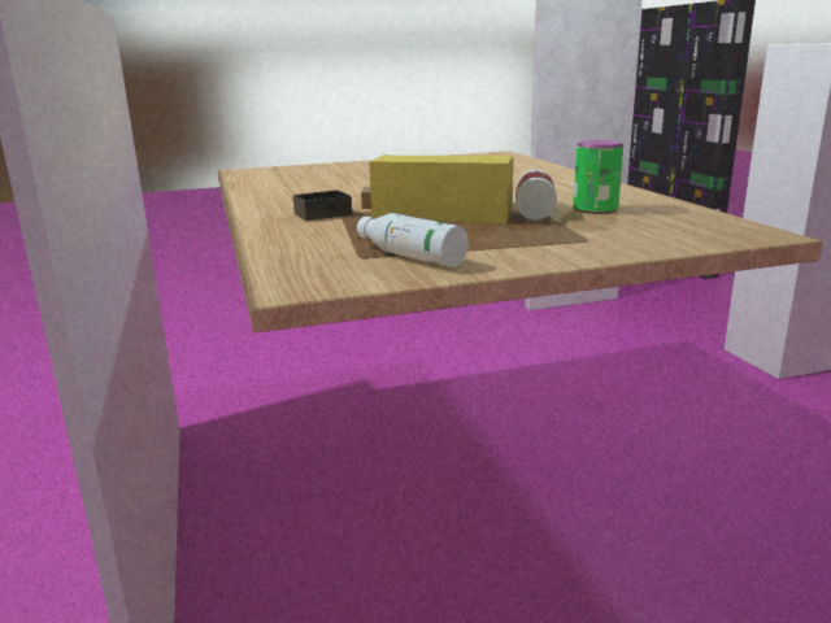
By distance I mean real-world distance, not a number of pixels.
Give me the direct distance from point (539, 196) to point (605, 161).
12.2 cm
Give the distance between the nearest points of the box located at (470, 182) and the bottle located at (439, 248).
14.4 cm
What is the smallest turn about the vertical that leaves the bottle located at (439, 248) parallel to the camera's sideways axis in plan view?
44°
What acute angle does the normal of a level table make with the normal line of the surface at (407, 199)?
90°
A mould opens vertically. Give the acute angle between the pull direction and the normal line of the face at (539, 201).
90°
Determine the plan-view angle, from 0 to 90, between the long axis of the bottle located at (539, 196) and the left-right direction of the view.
82°
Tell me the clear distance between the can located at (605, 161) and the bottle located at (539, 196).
3.1 cm
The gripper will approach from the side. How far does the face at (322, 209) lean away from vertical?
0°
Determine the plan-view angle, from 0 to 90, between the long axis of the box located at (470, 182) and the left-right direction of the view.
14°
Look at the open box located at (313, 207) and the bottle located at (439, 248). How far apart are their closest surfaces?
18.8 cm
